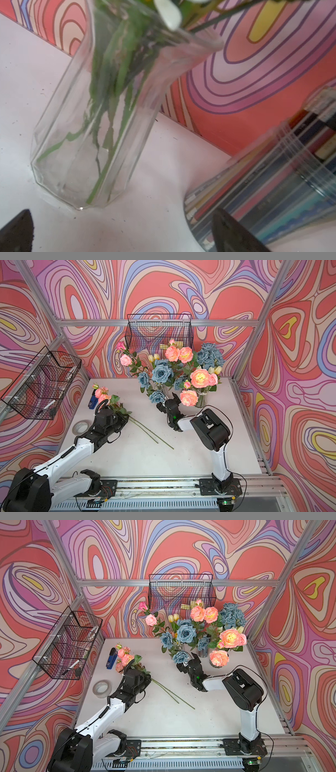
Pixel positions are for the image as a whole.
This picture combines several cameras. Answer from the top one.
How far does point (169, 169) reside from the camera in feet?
0.946

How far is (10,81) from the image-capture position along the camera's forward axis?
0.217 metres

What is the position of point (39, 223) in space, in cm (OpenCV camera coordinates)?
(-11.6, 8.3, 15.1)

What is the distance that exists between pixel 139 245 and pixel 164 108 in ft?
0.879

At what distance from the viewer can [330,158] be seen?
0.542 feet

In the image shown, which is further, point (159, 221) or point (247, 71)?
point (247, 71)

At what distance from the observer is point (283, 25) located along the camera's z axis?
1.089 feet

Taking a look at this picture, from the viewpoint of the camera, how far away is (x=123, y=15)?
2.98 inches

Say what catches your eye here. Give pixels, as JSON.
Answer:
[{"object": "clear vase", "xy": [98, 119]}]

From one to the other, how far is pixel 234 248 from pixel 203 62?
12.68 inches

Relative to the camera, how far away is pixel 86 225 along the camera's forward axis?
0.575 feet

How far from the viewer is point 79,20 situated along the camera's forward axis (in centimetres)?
33.2

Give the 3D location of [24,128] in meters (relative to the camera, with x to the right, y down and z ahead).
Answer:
(-0.173, 0.004, 0.191)

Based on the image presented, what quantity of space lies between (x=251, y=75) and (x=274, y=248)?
0.252m

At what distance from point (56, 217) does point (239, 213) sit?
0.180 meters

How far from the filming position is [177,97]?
0.405 metres

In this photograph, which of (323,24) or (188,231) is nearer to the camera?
(188,231)
